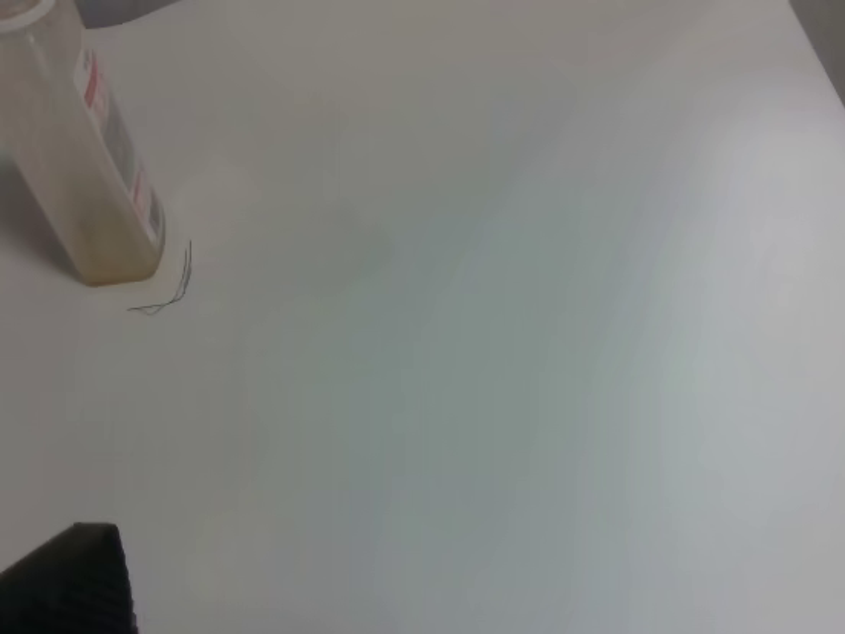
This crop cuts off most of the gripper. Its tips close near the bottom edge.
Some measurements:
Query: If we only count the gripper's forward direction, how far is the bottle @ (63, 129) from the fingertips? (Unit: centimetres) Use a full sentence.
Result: The remaining forward travel before the fingers are even with the bottle @ (63, 129) is 31.0 cm.
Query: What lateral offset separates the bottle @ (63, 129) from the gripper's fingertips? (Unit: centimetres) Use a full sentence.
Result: The side-to-side move that centers the gripper on the bottle @ (63, 129) is 18.5 cm to the left.
